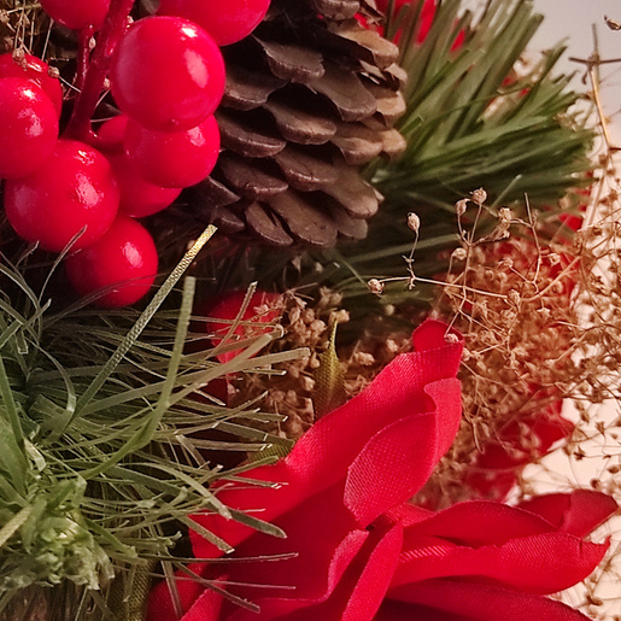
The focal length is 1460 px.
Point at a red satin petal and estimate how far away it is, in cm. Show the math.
Pixel: (508, 563)
Opposite edges: (399, 566), (602, 558)
Size in pixels = sqrt((602 - 399)**2 + (566 - 558)**2) = 203 px
Actual size ~ 2.2 cm
Depth = focal length * actual size / size in pixels = 1460 * 2.2 / 203 = 15.8 cm
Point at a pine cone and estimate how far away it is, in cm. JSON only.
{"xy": [302, 76], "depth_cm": 16.1}
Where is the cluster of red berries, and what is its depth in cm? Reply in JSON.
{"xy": [122, 60], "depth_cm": 13.6}
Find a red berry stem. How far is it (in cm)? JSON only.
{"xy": [101, 62], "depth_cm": 14.6}
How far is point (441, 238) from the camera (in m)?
0.185
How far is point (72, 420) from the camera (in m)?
0.148
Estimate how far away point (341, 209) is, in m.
0.168
